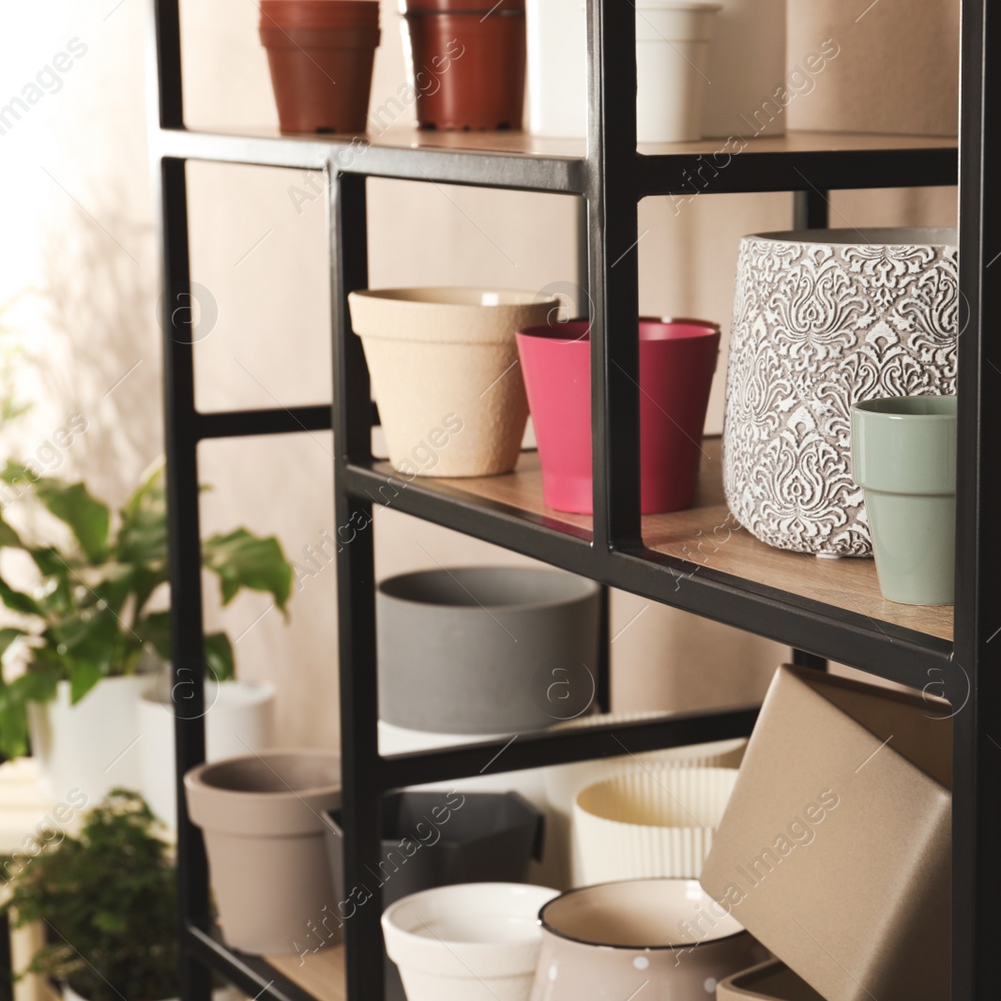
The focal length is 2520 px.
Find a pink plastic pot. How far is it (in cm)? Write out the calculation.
Position in the image: (659, 410)
Endpoints: (532, 420), (707, 398)
Size in the image = sqrt((707 - 532)^2 + (420 - 398)^2) = 176 px
Actual size: about 10.8 cm
Depth = focal length * actual size / size in the image = 2520 * 10.8 / 176 = 154.6 cm
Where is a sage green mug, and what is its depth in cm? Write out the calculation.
Position in the image: (920, 488)
Endpoints: (897, 600), (938, 397)
Size in the image = sqrt((938 - 897)^2 + (600 - 397)^2) = 207 px
Actual size: about 10.4 cm
Depth = focal length * actual size / size in the image = 2520 * 10.4 / 207 = 126.6 cm
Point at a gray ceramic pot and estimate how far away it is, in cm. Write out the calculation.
Position in the image: (485, 648)
Endpoints: (377, 656), (598, 641)
Size in the image = sqrt((598 - 377)^2 + (656 - 641)^2) = 222 px
Actual size: about 17.6 cm
Depth = focal length * actual size / size in the image = 2520 * 17.6 / 222 = 199.8 cm
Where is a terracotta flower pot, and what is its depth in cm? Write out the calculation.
Position in the image: (447, 374)
Endpoints: (427, 288), (473, 475)
Size in the image = sqrt((473 - 427)^2 + (475 - 288)^2) = 193 px
Actual size: about 12.5 cm
Depth = focal length * actual size / size in the image = 2520 * 12.5 / 193 = 163.2 cm
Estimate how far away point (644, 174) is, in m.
1.419
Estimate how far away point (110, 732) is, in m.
2.735
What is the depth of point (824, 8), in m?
1.949
